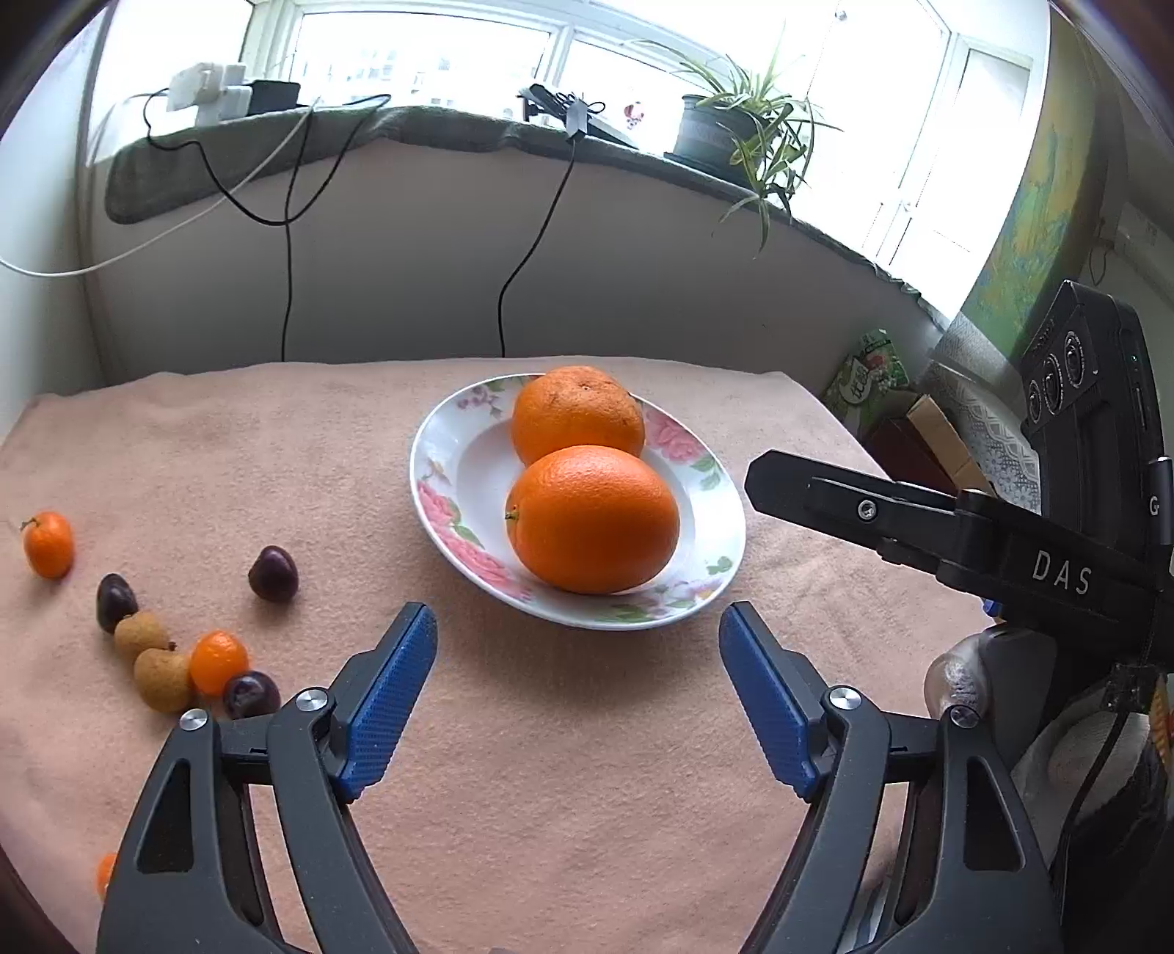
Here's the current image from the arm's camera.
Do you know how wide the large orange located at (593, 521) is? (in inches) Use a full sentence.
From the image, the width of the large orange located at (593, 521) is estimated at 2.8 in.
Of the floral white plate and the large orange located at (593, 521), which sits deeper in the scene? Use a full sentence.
Comparing the floral white plate with the large orange located at (593, 521), the object at greater depth is the floral white plate.
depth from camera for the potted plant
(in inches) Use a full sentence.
The estimated depth of the potted plant from the camera is 15.4 in.
